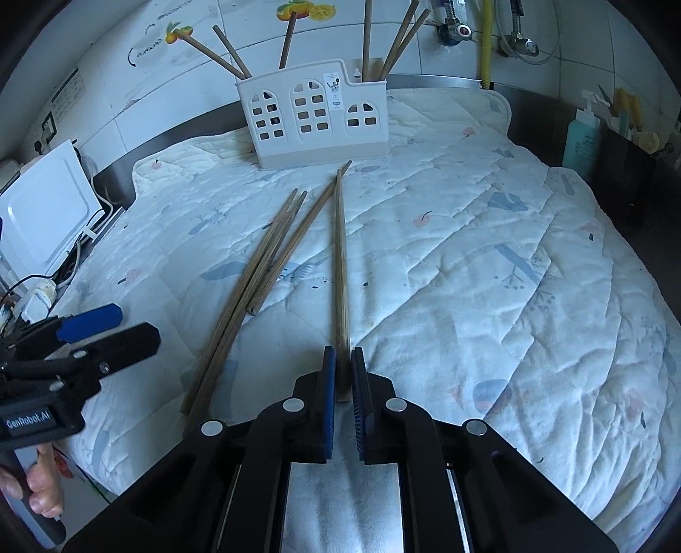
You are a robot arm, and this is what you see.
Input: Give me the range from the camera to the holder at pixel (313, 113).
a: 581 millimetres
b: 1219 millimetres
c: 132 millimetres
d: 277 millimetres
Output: d
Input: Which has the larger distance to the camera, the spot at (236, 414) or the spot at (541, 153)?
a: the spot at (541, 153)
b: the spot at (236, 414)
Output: a
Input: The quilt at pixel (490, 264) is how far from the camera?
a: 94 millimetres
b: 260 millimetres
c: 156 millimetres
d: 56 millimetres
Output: c
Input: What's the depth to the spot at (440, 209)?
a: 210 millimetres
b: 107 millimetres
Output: a
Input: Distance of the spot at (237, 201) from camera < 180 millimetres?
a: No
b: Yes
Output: a
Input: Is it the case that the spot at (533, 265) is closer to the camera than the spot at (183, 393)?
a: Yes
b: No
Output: b
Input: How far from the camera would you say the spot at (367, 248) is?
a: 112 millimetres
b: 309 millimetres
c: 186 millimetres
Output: c
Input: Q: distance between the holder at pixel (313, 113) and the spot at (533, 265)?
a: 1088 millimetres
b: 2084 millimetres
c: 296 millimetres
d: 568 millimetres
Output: c
